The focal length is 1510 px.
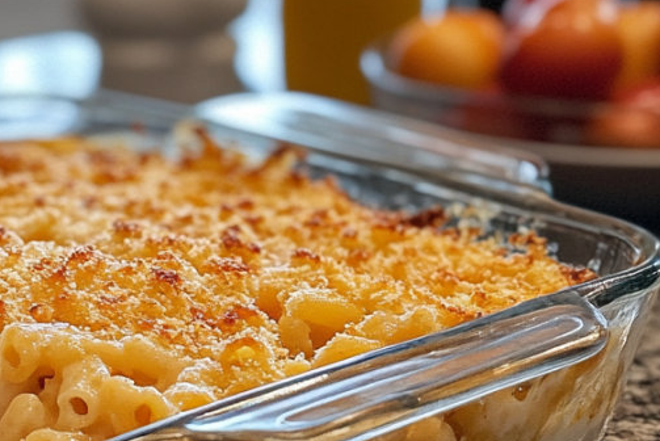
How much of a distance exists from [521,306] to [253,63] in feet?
3.32

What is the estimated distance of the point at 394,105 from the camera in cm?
118

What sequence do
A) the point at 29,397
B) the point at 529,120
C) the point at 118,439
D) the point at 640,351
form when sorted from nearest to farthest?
1. the point at 118,439
2. the point at 29,397
3. the point at 640,351
4. the point at 529,120

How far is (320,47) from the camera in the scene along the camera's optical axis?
1.42 m

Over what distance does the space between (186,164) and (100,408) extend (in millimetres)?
369

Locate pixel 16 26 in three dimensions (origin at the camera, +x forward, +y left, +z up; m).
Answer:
(3.42, 0.72, 0.45)

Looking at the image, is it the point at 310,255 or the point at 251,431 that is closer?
the point at 251,431

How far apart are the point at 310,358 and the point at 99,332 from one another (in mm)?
93

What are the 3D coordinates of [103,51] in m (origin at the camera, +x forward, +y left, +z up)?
(1.50, 0.23, 0.17)

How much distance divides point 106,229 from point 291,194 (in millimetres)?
142

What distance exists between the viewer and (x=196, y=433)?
489 millimetres

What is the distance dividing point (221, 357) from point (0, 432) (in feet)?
0.30

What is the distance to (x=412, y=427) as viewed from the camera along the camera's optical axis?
0.59m

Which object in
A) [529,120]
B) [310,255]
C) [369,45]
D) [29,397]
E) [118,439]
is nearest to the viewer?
[118,439]

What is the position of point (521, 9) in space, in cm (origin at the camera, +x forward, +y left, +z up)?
(130, -16, 18)

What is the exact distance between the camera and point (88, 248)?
0.71 meters

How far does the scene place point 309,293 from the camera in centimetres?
67

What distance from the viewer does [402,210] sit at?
2.90 feet

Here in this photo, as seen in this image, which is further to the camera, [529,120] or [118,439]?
[529,120]

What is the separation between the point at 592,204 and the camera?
1.10 metres

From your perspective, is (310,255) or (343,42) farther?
(343,42)

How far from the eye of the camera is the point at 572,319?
1.99ft

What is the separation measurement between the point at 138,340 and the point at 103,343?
1 centimetres
